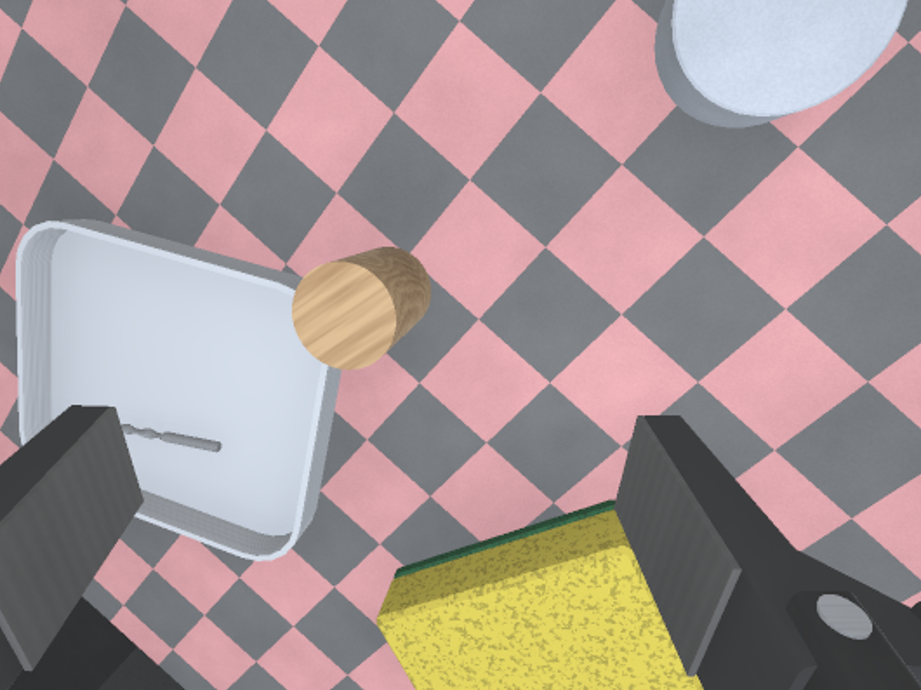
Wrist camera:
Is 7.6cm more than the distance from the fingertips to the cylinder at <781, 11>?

No

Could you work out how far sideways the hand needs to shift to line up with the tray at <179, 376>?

Left: 10.3cm

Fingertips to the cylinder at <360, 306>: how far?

6.9cm

